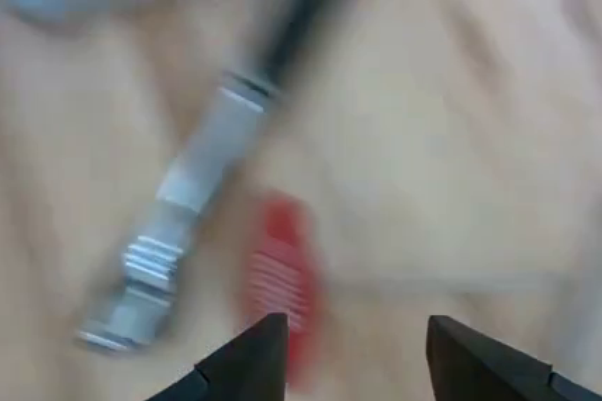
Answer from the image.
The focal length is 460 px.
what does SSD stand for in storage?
solid-state drive
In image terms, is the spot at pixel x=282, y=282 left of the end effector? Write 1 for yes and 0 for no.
1
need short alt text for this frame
Blurry wrist-cam view of objects on a tabletop
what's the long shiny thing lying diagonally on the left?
It's a silver, metallic-looking strip with a dark section at its upper end, too blurry to identify for sure.
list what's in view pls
silver strip with dark end, red striped object, black gripper fingers, wood-look surface, blurry bluish thing
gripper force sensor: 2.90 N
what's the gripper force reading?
2.90 N
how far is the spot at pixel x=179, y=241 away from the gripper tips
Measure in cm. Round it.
About 10 cm.
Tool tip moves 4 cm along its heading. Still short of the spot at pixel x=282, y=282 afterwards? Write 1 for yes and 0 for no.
1
